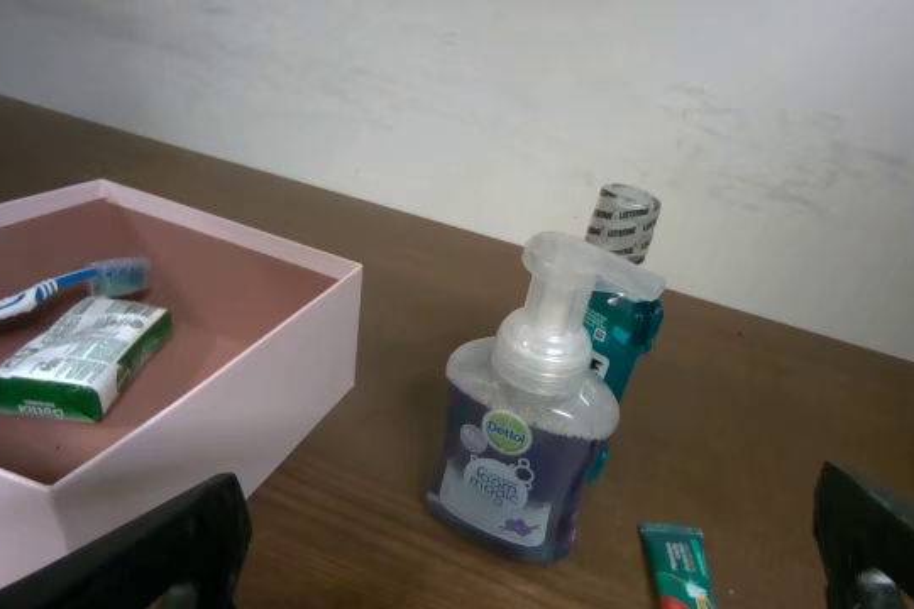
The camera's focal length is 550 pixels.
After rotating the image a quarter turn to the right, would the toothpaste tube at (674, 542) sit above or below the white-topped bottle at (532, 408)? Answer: Below.
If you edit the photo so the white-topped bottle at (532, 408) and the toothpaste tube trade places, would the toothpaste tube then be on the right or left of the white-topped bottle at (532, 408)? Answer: Left.
